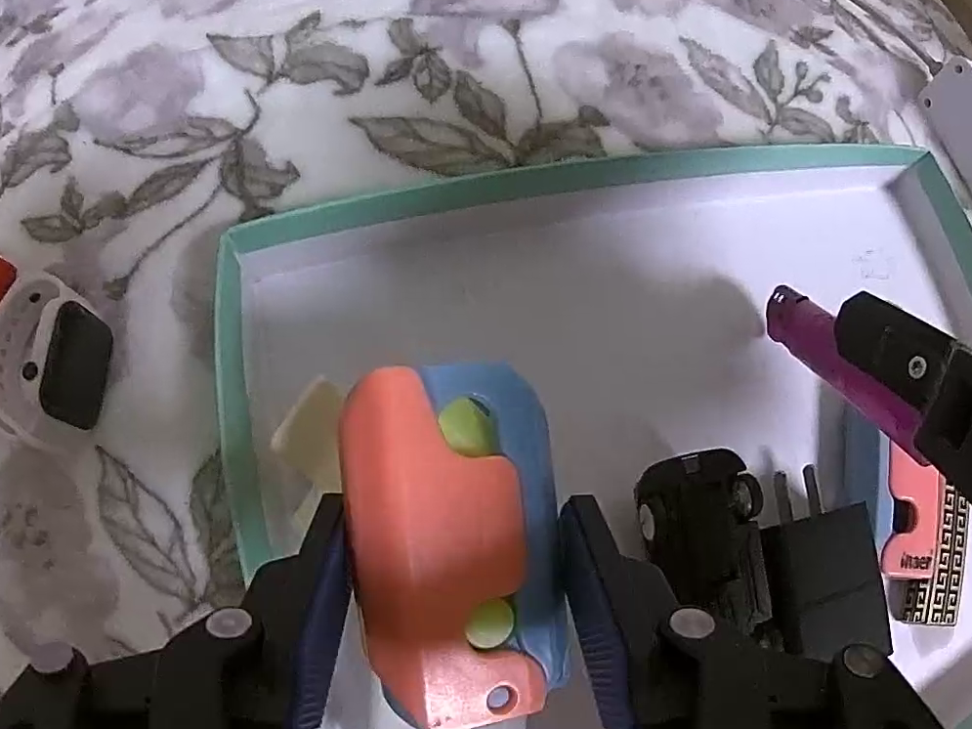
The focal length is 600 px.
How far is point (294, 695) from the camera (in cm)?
6.8
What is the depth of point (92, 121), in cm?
20.0
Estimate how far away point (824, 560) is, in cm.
14.0
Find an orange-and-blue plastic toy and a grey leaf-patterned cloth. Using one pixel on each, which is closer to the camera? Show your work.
Orange-and-blue plastic toy: pixel (446, 455), depth ≈ 10.4 cm
Grey leaf-patterned cloth: pixel (83, 116), depth ≈ 19.9 cm
Depths: 10.4 < 19.9
Closer to the camera: orange-and-blue plastic toy
